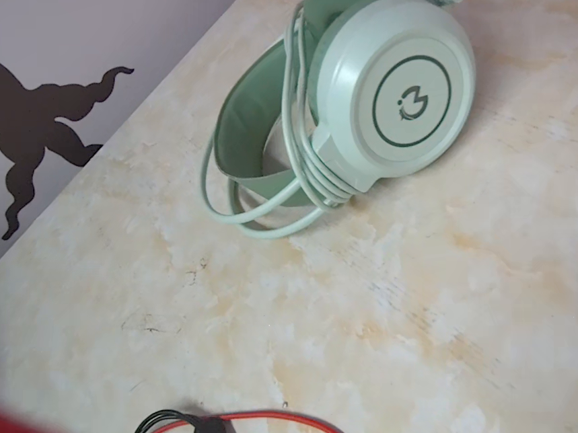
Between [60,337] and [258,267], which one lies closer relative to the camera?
[258,267]

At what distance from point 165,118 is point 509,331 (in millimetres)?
439

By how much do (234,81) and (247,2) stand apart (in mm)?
137

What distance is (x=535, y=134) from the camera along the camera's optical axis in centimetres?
25.2

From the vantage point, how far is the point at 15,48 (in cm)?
58.8

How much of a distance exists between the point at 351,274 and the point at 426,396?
0.289ft

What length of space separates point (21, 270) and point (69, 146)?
17.3 cm

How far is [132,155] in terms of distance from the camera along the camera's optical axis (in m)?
0.54

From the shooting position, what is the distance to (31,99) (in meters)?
0.61

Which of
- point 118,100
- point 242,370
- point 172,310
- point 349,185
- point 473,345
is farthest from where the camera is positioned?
point 118,100

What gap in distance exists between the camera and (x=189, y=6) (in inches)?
25.53

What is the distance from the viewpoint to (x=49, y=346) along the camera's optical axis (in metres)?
0.45

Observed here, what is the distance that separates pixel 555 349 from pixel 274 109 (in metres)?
0.29

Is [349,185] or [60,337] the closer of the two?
[349,185]

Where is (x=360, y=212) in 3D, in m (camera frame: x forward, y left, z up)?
(0.308, -0.051, 0.003)

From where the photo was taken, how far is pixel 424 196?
28.2 centimetres

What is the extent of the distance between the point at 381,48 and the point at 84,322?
1.121ft

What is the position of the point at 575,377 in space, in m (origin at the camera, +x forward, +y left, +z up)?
(0.183, -0.129, -0.069)

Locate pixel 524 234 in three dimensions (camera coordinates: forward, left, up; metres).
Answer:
(0.228, -0.129, -0.010)

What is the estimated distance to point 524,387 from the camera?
195 millimetres

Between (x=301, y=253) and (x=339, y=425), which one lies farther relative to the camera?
(x=301, y=253)

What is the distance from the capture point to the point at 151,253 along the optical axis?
16.87 inches

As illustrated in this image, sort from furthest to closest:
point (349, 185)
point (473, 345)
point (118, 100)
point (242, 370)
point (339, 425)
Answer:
point (118, 100) > point (242, 370) > point (349, 185) > point (339, 425) > point (473, 345)
